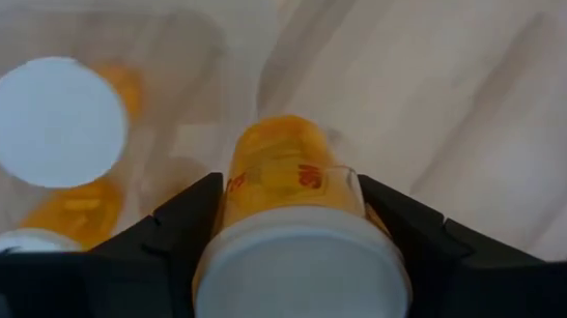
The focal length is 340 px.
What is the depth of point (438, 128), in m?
0.21
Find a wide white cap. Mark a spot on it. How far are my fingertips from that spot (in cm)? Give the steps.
Where the fingertips would meet: pixel (293, 193), depth ≈ 11.0 cm
Wide white cap: pixel (303, 262), depth ≈ 6.2 cm
Forward = object depth - fingertip depth = 6.2 - 11.0 = -4.8 cm
Right of the fingertips ≈ -0.3 cm
Down from the fingertips ≈ 0.5 cm
Straight-line distance = √(forward² + right² + down²) = √((-4.8)² + (-0.3)² + 0.5²) = 4.8 cm
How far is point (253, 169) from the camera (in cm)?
8.1
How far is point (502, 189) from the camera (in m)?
0.24
